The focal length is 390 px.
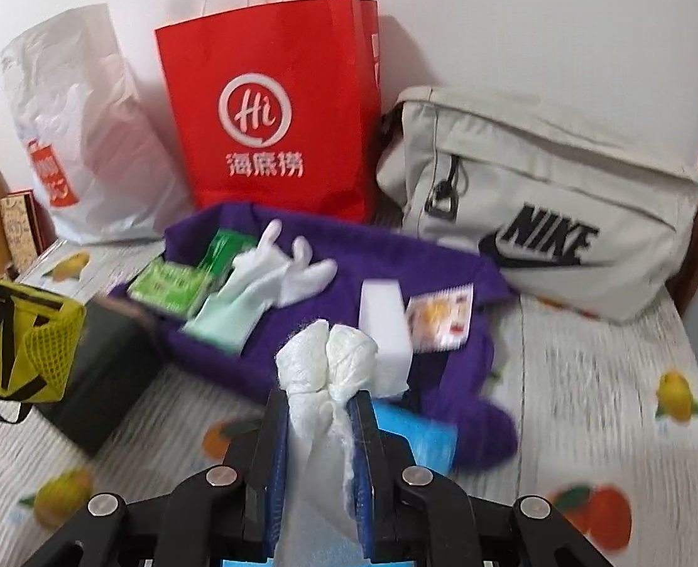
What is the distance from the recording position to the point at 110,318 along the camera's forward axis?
273mm

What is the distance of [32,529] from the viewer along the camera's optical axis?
0.176 m

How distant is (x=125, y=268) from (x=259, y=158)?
219 mm

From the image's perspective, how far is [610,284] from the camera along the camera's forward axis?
324 millimetres

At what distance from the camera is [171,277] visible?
13.60 inches

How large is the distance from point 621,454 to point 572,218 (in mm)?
210

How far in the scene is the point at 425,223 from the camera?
38.3cm

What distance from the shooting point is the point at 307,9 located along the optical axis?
0.305m

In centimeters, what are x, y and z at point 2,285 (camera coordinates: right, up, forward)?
(-22.8, 0.2, 17.9)

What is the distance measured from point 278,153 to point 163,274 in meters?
0.181

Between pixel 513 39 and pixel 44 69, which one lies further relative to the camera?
pixel 513 39

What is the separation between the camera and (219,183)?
1.496ft

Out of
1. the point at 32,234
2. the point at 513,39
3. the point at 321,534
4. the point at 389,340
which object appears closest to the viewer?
the point at 321,534

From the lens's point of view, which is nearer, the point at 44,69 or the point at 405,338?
the point at 405,338

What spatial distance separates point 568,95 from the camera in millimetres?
396

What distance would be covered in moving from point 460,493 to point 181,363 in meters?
0.289

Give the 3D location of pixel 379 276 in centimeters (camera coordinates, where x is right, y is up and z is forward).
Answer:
(3.1, 0.7, 39.4)

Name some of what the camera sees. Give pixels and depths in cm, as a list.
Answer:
- dark box [103,372]: 24.2 cm
- white tissue [323,372]: 12.1 cm
- beige Nike bag [543,208]: 31.9 cm
- purple cloth [374,264]: 40.8 cm
- white sponge [382,316]: 28.1 cm
- red paper bag [272,108]: 37.5 cm
